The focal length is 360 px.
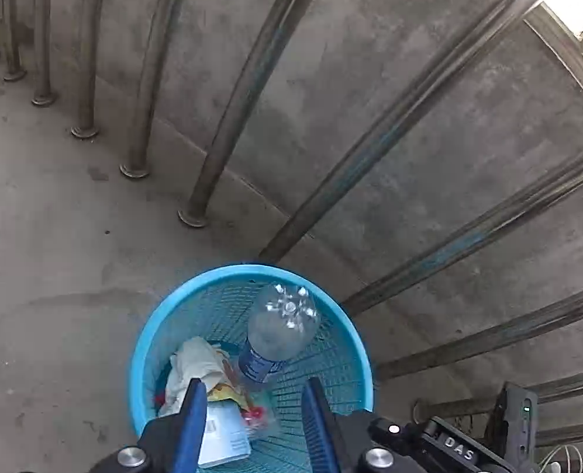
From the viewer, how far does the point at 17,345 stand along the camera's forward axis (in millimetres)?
390

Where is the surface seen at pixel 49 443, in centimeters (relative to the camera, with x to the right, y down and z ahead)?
(-32.7, 27.1, 34.6)

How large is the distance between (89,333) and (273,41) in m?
0.46

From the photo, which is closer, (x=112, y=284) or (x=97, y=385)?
(x=97, y=385)

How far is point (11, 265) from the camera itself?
1.436 ft

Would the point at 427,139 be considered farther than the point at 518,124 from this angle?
Yes

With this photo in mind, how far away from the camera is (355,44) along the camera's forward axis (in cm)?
43.1

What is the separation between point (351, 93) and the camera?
48.2 cm

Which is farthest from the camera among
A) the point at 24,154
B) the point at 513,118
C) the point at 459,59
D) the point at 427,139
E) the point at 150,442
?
the point at 24,154

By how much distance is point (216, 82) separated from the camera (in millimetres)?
574

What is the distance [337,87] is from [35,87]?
1.985ft

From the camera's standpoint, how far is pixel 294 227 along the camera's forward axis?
48.9 centimetres

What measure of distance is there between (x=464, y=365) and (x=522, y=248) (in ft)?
1.07

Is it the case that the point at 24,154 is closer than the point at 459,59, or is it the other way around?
the point at 459,59

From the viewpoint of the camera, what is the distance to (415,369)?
57.1 cm

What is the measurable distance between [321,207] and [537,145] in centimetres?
30.5

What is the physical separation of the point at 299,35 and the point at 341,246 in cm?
38.2

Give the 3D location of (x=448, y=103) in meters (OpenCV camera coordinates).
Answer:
(0.204, -0.179, 0.414)

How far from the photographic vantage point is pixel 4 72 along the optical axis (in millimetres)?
594

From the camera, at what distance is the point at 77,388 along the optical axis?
40.5 centimetres

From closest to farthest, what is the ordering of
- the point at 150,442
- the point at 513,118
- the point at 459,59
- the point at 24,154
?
the point at 150,442, the point at 459,59, the point at 513,118, the point at 24,154

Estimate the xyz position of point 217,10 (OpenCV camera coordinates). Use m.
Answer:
(-0.101, -0.364, 0.479)

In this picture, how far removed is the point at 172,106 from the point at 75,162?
21.6cm
